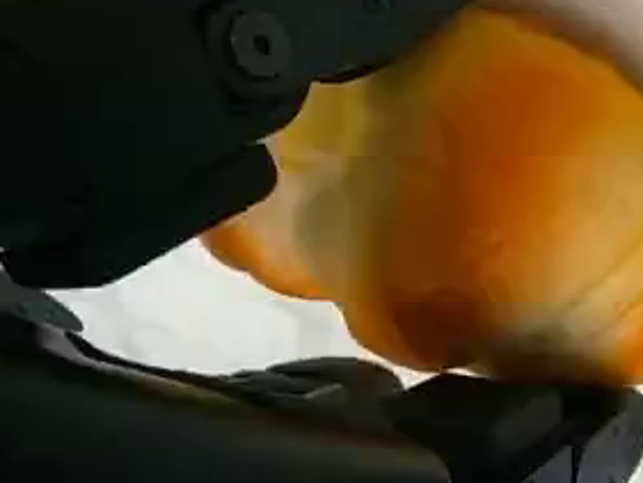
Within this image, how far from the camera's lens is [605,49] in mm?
136

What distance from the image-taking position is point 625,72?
0.451 ft

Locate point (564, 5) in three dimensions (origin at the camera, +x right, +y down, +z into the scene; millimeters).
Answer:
(37, -36, 133)

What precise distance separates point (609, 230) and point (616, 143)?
0.011m

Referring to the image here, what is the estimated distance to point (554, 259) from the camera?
0.372ft

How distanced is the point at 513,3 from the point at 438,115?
0.035 metres

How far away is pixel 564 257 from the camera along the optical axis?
4.45 inches

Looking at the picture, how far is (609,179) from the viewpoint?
11.2 cm

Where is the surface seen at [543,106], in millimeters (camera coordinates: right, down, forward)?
(28, -17, 112)

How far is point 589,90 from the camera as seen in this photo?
114 mm

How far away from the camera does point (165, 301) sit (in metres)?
0.369

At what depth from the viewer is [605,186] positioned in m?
0.112

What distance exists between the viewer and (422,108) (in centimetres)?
11.6

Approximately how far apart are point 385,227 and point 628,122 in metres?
0.035

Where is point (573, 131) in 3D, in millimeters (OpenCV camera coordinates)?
(32, -14, 112)
